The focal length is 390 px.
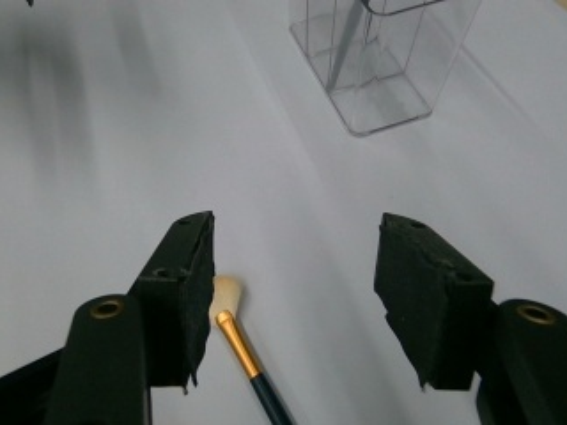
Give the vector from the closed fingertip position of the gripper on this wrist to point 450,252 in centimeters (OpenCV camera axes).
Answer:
(3.3, 0.1, -3.2)

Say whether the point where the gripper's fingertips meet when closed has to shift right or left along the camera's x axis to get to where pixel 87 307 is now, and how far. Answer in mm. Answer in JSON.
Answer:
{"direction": "left", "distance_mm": 36}

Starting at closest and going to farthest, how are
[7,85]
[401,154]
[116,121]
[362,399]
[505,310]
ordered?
1. [505,310]
2. [362,399]
3. [401,154]
4. [116,121]
5. [7,85]

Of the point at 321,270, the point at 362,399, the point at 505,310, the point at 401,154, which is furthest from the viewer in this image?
the point at 401,154

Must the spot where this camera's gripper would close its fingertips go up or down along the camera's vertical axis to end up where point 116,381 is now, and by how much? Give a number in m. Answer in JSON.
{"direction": "down", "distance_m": 0.017}

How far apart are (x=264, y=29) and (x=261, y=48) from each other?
0.93 inches

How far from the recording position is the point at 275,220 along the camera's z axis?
22.6 centimetres

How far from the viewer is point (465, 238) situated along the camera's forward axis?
0.218m

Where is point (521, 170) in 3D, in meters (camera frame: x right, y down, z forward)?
(0.142, -0.025, 0.239)

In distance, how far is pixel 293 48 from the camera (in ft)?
0.984

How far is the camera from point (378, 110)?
0.780ft

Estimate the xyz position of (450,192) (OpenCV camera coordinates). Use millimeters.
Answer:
(98, -12, 232)

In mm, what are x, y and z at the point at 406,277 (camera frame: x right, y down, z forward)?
(27, 14, 86)

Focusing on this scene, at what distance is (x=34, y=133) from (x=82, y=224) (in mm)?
94

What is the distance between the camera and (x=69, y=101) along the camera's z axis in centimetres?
28.0

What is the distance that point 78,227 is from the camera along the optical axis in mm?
228

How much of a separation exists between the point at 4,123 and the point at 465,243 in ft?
1.058

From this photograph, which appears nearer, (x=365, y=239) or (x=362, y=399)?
(x=362, y=399)

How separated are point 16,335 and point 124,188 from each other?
10.2cm

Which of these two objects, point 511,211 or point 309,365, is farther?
point 511,211

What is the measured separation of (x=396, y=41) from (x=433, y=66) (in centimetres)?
3.8

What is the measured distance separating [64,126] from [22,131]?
32mm

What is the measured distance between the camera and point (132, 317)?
6.4 cm

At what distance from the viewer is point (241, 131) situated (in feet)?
0.851

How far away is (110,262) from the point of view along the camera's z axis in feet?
0.707

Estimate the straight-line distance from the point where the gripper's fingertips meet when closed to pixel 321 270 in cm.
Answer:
10.2

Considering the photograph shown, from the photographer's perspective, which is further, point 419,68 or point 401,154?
point 401,154
